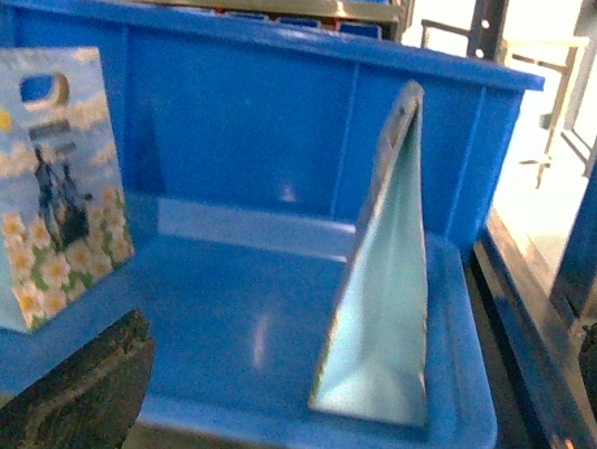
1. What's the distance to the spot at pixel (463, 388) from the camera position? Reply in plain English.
Depth: 24.1 cm.
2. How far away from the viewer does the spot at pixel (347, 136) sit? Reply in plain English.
42.5 cm or so.
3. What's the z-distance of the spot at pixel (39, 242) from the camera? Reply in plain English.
I'd estimate 31.4 cm.
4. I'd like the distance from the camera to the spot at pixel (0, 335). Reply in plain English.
I'd estimate 30.8 cm.
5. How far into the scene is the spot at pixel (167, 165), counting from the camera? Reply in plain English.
Approximately 46.2 cm.
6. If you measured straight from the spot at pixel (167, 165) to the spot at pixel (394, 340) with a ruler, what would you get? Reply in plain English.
That's roughly 29.2 cm.
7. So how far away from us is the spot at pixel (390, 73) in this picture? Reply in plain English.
It's roughly 40.1 cm from the lens.
